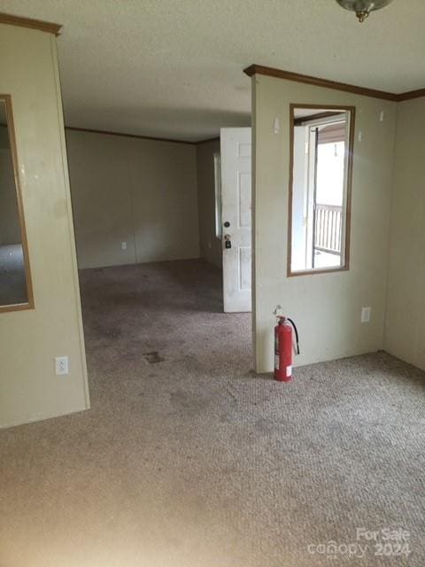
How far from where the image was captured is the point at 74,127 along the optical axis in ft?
21.9

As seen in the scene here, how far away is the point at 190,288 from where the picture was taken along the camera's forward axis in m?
5.95

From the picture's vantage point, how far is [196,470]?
2299 mm

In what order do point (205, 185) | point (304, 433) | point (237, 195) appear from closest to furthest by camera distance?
point (304, 433) < point (237, 195) < point (205, 185)

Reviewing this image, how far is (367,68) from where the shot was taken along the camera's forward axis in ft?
8.93

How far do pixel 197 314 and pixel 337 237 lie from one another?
3.91 metres

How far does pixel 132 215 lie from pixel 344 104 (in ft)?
16.1

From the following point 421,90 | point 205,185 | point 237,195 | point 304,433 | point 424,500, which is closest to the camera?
point 424,500

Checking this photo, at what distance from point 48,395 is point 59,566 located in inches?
47.7

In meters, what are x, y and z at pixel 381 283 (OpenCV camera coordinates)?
(1.42, 0.00, 3.68)

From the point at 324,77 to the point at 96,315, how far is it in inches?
130

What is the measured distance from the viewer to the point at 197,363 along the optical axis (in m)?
3.61

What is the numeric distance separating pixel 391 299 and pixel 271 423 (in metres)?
1.65

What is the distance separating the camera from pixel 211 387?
3.19m

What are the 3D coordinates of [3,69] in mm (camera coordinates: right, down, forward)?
(-1134, -1158, 2365)

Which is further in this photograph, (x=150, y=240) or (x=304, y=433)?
(x=150, y=240)

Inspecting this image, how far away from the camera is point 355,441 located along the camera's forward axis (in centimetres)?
251

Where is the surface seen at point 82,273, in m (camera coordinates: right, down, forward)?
(-2.09, -0.16, 7.04)

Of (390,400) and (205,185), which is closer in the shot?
(390,400)

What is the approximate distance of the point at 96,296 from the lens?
566cm

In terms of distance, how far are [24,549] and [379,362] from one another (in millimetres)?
2792

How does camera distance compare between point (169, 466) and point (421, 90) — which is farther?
point (421, 90)

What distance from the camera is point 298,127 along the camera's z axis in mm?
4352
